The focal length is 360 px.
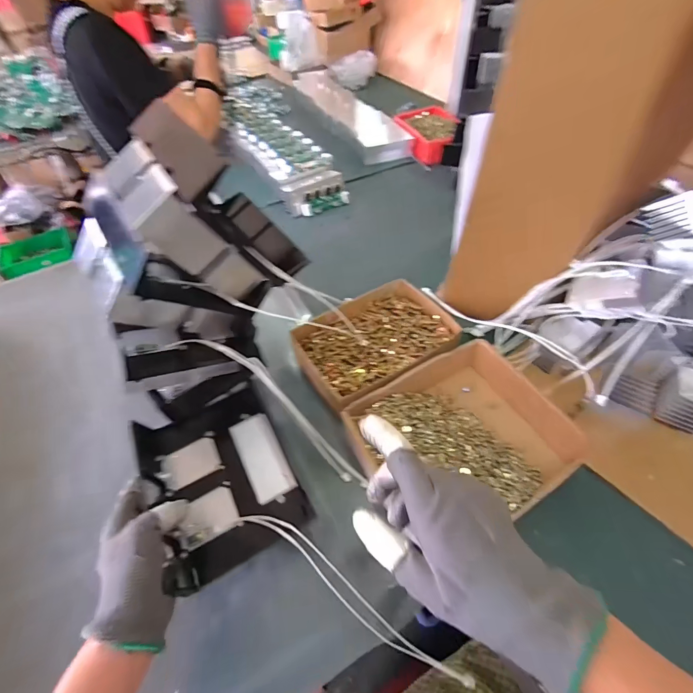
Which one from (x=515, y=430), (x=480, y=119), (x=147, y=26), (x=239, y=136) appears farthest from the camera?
(x=147, y=26)

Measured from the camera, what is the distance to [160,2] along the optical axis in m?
1.816

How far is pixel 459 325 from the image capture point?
509 millimetres

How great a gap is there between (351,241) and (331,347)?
0.366 meters

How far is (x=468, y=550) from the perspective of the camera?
204 mm

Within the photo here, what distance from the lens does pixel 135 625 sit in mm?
263

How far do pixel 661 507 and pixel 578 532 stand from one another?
3.89 inches

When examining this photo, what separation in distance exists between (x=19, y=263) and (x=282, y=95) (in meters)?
1.159

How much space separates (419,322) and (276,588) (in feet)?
1.244

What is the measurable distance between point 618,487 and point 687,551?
0.073 m

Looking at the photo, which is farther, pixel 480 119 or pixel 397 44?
pixel 397 44

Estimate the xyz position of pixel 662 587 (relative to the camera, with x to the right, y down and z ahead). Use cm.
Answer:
(30.5, 23.2, 35.0)

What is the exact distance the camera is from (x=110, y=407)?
1.615ft

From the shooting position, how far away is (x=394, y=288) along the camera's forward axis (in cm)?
56.8

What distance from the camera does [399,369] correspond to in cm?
47.3

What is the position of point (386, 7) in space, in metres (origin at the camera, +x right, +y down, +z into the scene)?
(0.152, -1.278, 1.363)

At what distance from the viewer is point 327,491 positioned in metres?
0.432

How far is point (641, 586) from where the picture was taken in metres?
0.352

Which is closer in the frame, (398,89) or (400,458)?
(400,458)

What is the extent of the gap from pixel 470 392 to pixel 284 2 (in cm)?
212.5

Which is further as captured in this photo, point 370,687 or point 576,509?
point 370,687

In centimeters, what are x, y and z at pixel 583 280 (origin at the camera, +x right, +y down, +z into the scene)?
(31.1, -8.7, 47.5)

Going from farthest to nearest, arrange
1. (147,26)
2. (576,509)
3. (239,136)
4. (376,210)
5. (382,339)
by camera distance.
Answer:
(147,26) > (239,136) > (376,210) > (382,339) > (576,509)
